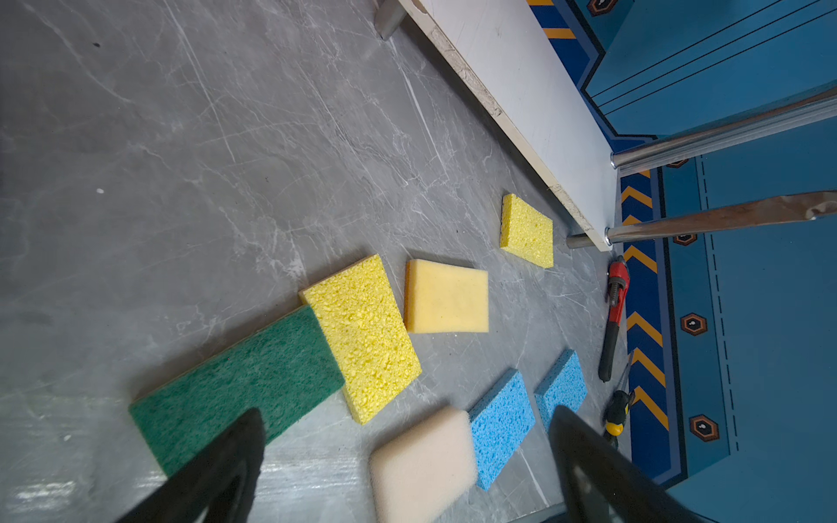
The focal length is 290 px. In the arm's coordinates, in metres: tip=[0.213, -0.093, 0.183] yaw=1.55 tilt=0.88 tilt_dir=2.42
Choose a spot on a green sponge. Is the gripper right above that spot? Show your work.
Green sponge: at (236, 385)
Going straight down, the gripper lands at: (281, 361)
Error right in the picture ≈ -0.027 m
Error up in the picture ≈ -0.012 m
Picture right, in the arm's axes = (cos(yaw), sin(yaw)) = (cos(1.55), sin(1.55)) = (0.021, 1.000)
Picture up, in the arm's axes = (-sin(yaw), cos(yaw)) = (-1.000, 0.021)
Move = error right × picture right + error up × picture up = -0.027 × (0.021, 1.000) + (-0.012) × (-1.000, 0.021) = (0.011, -0.027) m
Goal = tip + move = (0.213, -0.093) + (0.011, -0.027) = (0.224, -0.120) m
Length of the move = √(0.011² + (-0.027)²) = 0.029 m
Lined up (within 0.02 m)? 0.029 ≥ 0.02, so no
